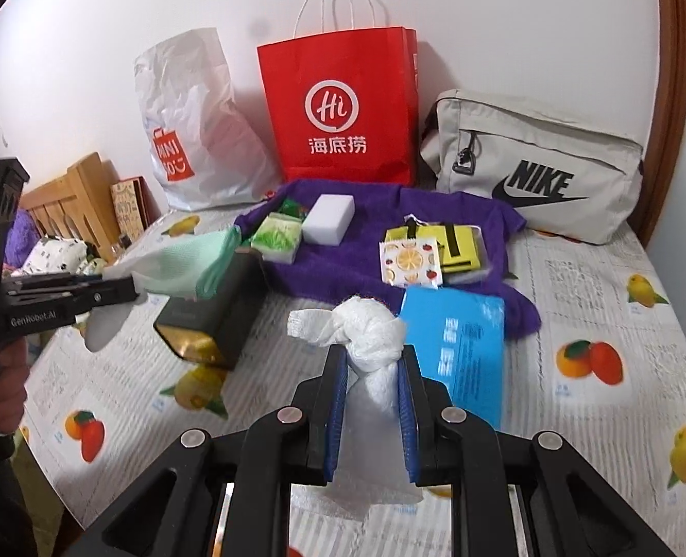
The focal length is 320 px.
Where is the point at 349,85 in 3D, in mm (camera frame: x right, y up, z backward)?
(5, 278, -397)

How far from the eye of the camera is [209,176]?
48.2cm

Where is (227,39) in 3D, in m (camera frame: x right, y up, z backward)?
(-0.248, 0.479, -0.478)

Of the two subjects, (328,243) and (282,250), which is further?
(328,243)

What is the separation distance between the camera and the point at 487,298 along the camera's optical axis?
0.247m

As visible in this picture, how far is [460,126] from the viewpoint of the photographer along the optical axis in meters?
0.392

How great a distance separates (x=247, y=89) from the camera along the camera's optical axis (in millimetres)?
546

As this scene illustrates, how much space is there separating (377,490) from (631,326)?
1.157 feet

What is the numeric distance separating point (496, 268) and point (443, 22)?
1.385ft

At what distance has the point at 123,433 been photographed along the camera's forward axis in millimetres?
240

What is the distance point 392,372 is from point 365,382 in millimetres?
11

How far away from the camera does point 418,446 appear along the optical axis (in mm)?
66

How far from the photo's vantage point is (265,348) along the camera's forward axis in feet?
1.022

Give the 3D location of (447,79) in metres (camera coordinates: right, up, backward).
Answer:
(0.173, 0.345, -0.446)

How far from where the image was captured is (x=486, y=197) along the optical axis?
0.407 meters

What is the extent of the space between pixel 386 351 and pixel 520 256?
325mm

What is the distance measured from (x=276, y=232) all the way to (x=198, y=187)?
228 mm

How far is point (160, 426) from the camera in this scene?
24.8 cm

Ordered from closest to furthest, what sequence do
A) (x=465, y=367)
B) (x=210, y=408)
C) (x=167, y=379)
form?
(x=465, y=367) → (x=210, y=408) → (x=167, y=379)

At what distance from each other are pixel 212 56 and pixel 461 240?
1.514ft

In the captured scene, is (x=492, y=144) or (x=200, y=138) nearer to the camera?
(x=492, y=144)

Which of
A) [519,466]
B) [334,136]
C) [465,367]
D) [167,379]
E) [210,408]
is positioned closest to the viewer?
[519,466]
